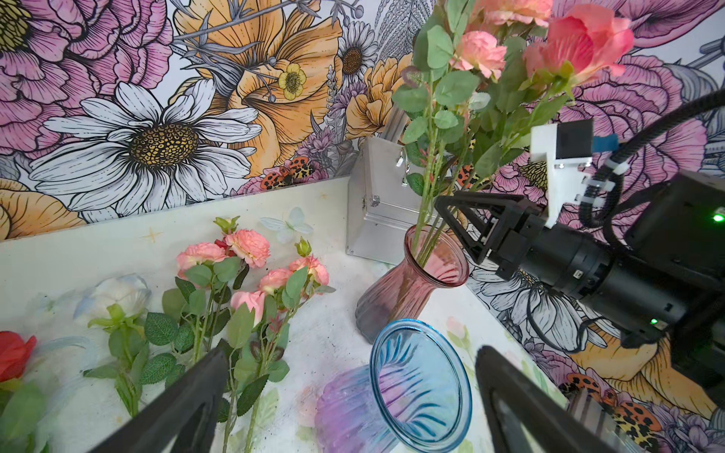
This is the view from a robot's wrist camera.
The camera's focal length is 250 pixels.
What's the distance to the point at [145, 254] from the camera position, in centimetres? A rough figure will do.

About 44 centimetres.

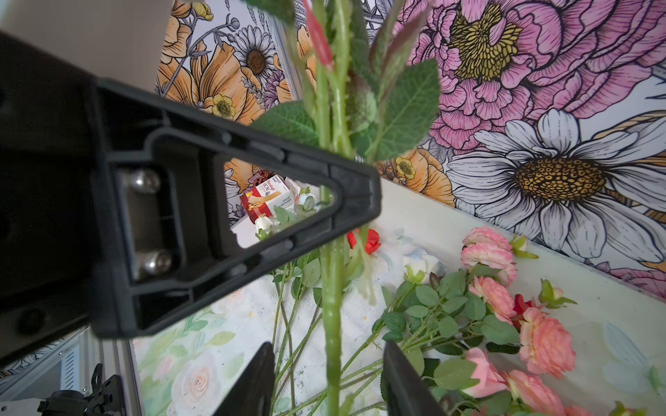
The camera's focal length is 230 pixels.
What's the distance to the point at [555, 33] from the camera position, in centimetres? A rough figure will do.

About 28 centimetres.

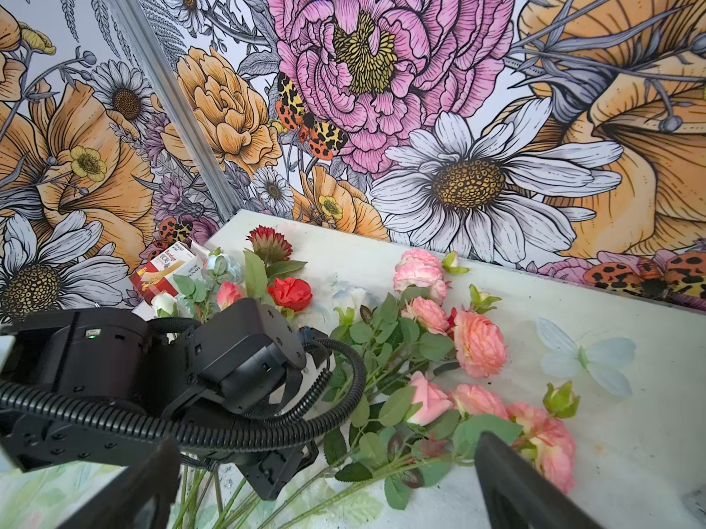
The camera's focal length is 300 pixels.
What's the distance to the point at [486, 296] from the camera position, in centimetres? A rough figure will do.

About 44 centimetres.

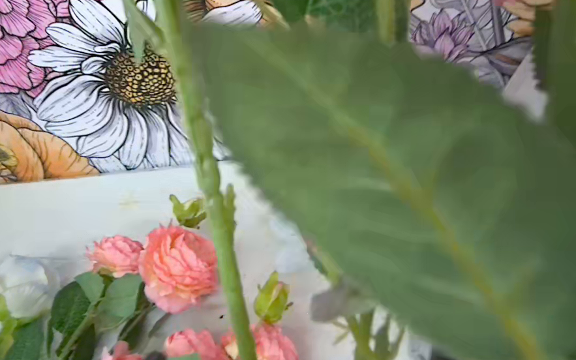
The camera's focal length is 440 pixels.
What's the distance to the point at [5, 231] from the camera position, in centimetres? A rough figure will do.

About 59 centimetres.

